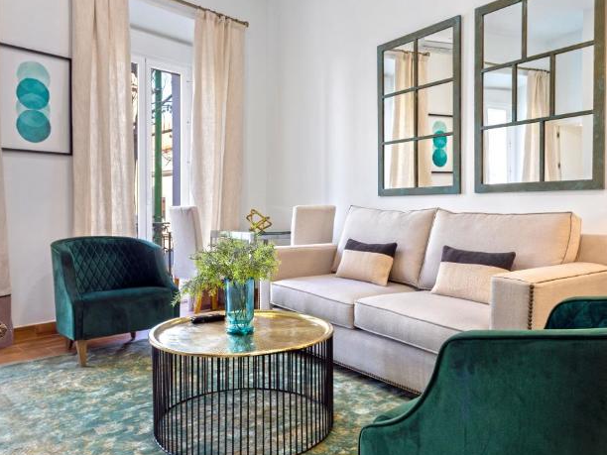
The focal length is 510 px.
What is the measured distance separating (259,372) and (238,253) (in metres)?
1.04

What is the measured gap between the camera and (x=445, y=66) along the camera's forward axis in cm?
348

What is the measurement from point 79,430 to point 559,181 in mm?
2736

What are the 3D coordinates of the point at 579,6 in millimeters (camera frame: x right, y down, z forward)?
(1494, -1190, 2772)

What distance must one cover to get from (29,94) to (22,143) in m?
0.36

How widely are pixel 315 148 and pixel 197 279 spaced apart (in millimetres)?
2722

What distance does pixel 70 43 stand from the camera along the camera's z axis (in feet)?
12.9

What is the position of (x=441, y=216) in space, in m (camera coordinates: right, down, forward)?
(0.86, -0.06, 3.14)

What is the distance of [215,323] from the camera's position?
7.74 ft

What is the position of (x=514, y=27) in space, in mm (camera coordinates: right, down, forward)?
(1258, -1189, 3061)

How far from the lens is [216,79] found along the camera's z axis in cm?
478

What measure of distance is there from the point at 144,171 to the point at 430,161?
2.63 metres

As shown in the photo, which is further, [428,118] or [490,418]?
[428,118]

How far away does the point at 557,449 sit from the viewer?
0.76 metres

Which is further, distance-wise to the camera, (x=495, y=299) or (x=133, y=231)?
(x=133, y=231)

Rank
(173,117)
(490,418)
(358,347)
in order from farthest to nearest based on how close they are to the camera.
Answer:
(173,117), (358,347), (490,418)

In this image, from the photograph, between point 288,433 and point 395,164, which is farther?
point 395,164

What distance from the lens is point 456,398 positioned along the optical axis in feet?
2.88

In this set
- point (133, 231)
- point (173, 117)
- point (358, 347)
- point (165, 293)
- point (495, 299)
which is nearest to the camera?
point (495, 299)

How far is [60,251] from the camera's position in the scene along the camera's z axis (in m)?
3.08

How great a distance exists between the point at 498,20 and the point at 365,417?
8.15ft

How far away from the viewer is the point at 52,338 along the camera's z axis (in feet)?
12.1

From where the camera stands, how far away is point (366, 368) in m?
2.70
